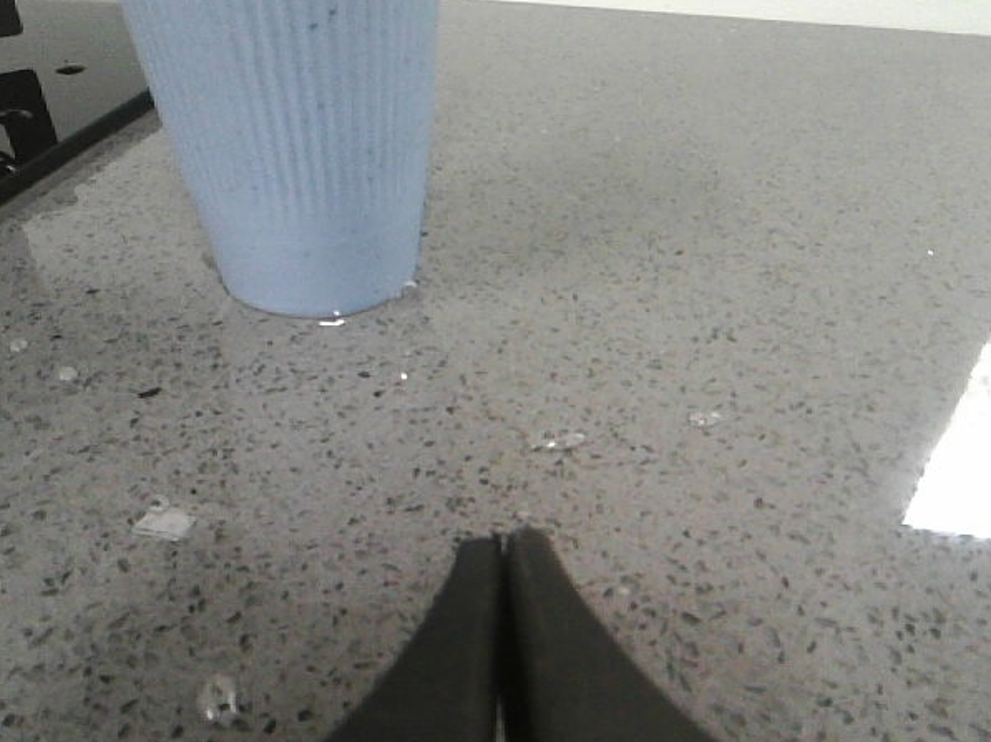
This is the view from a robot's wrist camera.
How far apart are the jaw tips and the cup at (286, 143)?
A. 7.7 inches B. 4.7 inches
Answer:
B
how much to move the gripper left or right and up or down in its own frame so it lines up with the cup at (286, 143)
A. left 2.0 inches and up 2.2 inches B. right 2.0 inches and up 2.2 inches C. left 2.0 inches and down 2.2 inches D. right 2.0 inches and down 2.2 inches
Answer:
A
